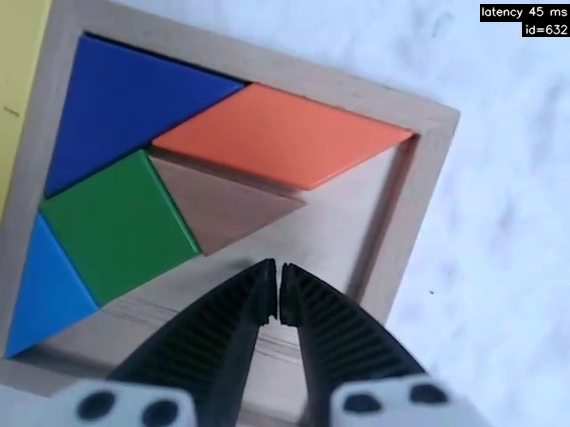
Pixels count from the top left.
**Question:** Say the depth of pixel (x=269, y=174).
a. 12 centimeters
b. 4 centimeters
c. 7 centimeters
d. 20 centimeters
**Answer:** a

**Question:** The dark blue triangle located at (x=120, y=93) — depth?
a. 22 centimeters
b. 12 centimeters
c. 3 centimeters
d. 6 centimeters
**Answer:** b

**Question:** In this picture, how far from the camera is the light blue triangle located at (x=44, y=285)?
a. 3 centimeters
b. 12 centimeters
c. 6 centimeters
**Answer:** b

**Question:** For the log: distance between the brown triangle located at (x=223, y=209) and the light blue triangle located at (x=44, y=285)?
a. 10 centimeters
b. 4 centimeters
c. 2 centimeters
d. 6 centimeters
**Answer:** d

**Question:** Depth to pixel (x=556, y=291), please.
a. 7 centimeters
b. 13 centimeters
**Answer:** b

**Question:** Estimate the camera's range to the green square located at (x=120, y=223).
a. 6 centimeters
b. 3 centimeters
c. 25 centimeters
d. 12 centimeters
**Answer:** d

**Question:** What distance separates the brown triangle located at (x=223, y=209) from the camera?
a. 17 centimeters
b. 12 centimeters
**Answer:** b

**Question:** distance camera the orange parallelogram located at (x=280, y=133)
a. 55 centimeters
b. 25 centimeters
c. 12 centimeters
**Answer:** c

